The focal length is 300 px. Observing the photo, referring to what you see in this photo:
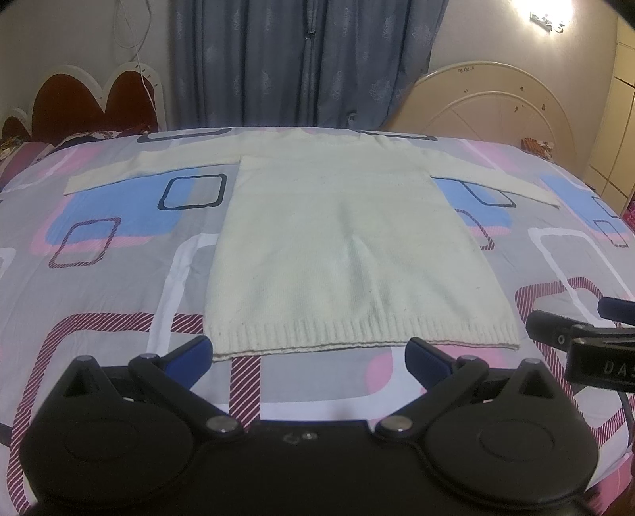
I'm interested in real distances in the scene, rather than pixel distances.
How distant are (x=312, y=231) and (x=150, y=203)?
0.259 meters

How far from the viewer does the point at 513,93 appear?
1.278m

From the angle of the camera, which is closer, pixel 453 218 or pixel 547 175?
pixel 453 218

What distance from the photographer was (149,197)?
0.416m

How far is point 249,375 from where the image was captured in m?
0.233

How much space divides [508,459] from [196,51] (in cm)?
157.2

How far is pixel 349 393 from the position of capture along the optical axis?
22.6 cm

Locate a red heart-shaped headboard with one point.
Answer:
(79, 99)

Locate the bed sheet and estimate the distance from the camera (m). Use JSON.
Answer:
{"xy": [99, 278], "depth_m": 0.290}

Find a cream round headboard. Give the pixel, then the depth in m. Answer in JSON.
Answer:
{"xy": [495, 99], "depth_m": 1.318}

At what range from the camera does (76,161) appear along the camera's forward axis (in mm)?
508

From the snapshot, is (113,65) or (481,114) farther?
(481,114)

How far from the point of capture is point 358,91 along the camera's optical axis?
125.2 centimetres

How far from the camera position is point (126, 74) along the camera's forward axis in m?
1.064

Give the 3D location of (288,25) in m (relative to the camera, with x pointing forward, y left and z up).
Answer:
(1.052, 0.103, 1.154)

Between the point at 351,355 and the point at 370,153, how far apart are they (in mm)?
457

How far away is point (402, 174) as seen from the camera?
1.693ft

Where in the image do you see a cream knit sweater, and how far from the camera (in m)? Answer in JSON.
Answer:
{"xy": [341, 246], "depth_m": 0.353}

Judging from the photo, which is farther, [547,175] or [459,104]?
[459,104]

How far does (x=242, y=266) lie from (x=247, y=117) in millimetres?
1271

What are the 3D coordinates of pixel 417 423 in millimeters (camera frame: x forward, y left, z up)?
(61, -25, -37)
